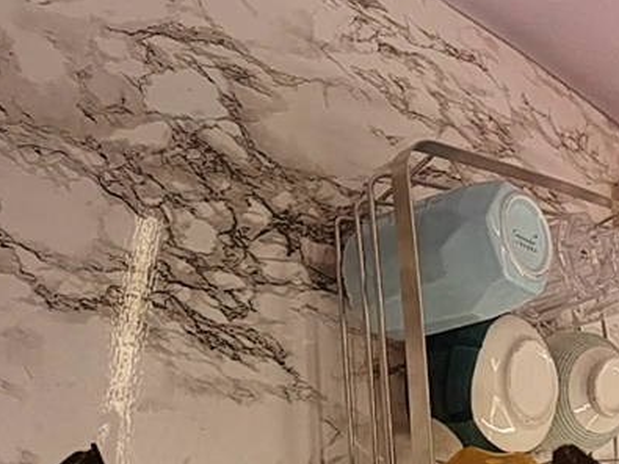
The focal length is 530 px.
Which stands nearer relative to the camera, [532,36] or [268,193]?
[268,193]

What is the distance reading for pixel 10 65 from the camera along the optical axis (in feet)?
0.918

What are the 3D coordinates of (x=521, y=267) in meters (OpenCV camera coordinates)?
(0.107, 0.018, 0.252)

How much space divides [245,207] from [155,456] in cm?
16.4

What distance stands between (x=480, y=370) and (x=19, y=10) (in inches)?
14.64

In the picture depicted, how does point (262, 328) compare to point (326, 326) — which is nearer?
point (262, 328)

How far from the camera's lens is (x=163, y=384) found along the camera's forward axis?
0.281 m

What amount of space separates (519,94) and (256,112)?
0.355 meters

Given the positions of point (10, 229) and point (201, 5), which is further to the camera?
point (201, 5)

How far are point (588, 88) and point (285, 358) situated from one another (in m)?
0.609

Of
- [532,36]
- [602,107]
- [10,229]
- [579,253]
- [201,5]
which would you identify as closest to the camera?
[10,229]

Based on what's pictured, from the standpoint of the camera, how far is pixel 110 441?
0.256m

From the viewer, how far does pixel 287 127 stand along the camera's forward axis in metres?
0.377

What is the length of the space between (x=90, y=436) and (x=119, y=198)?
13.7 cm

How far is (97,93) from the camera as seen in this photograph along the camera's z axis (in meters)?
0.307

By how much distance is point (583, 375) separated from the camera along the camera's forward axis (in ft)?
1.197

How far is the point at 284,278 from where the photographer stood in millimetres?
340

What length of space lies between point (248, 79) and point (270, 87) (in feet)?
0.059

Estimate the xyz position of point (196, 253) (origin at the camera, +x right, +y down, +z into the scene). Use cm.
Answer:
(-6.8, 1.3, 31.3)

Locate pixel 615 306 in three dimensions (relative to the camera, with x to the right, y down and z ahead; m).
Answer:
(0.237, 0.060, 0.362)

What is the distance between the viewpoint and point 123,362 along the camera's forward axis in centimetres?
27.3

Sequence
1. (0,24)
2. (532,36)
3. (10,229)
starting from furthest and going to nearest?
(532,36)
(0,24)
(10,229)

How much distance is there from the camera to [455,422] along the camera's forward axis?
0.298 m
